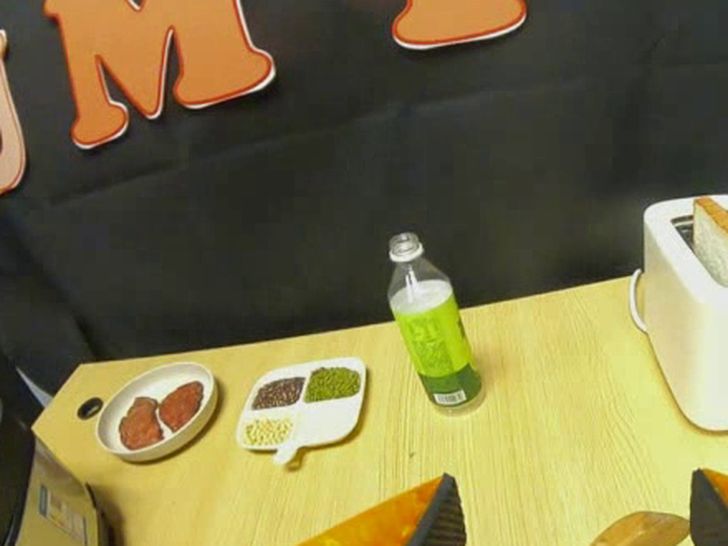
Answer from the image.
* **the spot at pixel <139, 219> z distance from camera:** 30in
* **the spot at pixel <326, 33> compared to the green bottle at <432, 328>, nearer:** the green bottle at <432, 328>
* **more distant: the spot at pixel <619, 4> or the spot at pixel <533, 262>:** the spot at pixel <533, 262>
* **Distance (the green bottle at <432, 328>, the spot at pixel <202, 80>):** 18in
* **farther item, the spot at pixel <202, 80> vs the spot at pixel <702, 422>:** the spot at pixel <202, 80>
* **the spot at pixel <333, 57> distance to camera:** 23in
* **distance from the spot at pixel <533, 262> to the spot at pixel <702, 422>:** 14in
